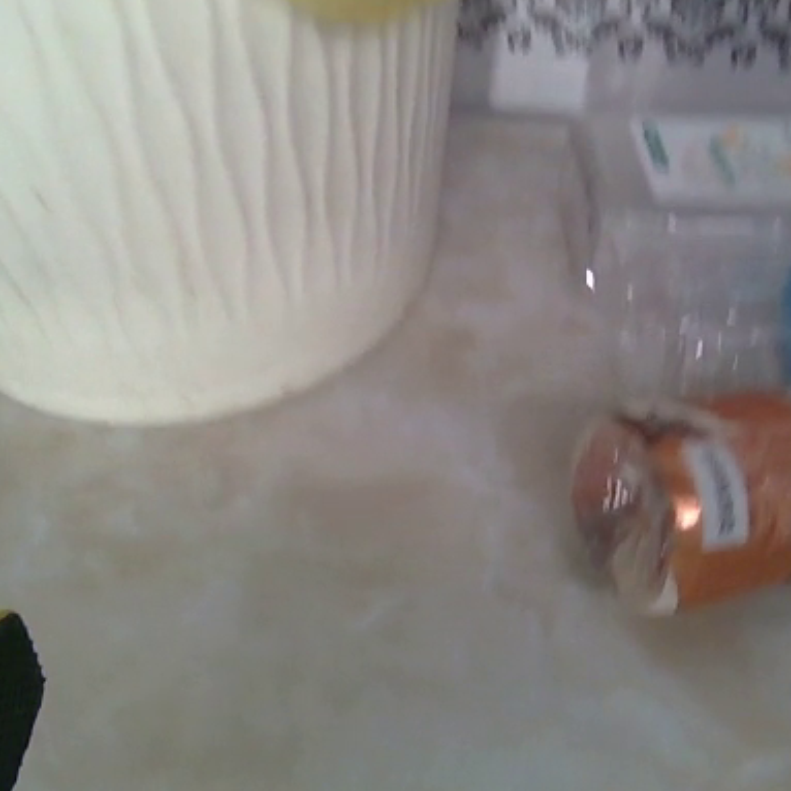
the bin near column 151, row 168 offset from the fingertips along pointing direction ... 14.8cm
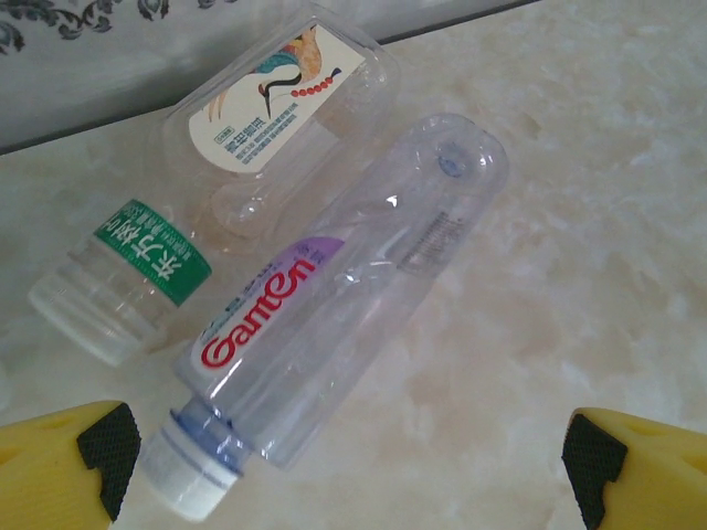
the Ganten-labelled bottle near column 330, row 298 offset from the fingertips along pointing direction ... 6.8cm
